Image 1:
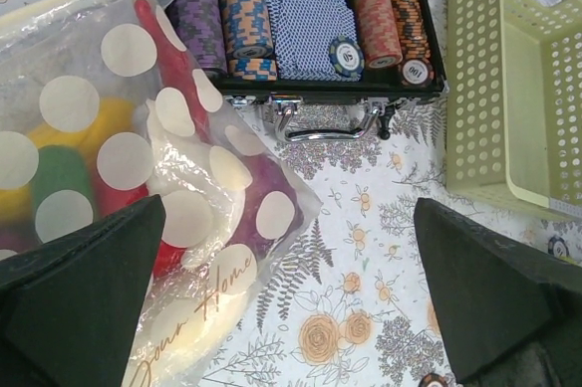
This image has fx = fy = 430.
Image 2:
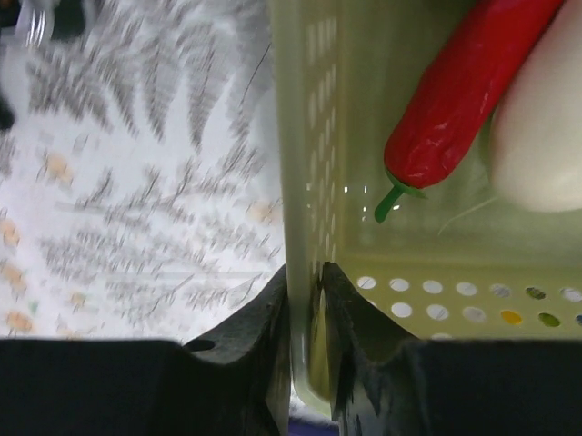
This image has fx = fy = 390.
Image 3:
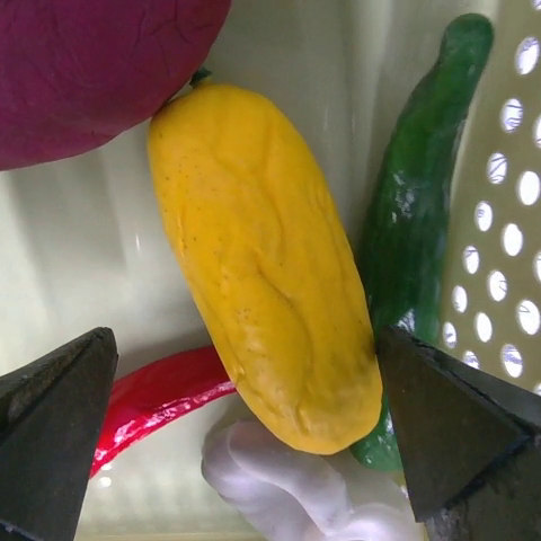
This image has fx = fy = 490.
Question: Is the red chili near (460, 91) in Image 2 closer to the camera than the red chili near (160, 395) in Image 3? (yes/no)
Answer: yes

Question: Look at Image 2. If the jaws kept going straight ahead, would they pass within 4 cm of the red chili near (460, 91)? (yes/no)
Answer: no

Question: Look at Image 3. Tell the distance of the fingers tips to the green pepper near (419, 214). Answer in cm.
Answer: around 6.5 cm

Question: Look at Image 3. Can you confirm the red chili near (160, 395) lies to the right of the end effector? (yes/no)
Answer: no

